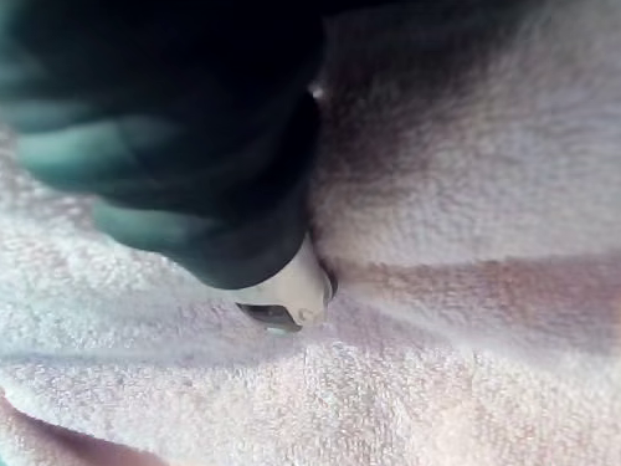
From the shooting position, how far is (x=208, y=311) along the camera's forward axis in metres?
0.096

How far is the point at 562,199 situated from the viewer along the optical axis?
0.302 ft

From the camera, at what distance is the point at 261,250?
0.258 ft

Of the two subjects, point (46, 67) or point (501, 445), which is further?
point (501, 445)

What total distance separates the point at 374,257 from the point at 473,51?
48mm

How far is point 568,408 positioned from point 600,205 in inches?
2.27

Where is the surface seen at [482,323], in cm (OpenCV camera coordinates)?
(4.5, 2.4, 10.0)

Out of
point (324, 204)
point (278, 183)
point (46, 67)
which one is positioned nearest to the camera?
point (46, 67)

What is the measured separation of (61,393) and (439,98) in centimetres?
13.1

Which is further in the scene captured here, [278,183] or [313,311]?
[313,311]

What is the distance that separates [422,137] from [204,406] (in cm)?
9.4

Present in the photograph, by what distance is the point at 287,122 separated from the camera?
2.63 inches

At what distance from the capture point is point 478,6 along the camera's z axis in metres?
0.076

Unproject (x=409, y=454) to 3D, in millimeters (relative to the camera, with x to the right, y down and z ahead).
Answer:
(28, 63, 106)

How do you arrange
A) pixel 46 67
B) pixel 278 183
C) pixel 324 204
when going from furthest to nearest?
pixel 324 204 > pixel 278 183 > pixel 46 67

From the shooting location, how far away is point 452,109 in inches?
3.36

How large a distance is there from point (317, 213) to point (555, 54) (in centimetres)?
5.8

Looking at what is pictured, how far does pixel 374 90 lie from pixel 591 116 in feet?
0.149

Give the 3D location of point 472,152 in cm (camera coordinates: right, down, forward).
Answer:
(3.7, -1.8, 8.8)

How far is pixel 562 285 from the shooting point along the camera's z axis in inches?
4.08

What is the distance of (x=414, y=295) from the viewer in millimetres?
95

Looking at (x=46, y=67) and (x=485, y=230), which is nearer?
(x=46, y=67)

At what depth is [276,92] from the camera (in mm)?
59
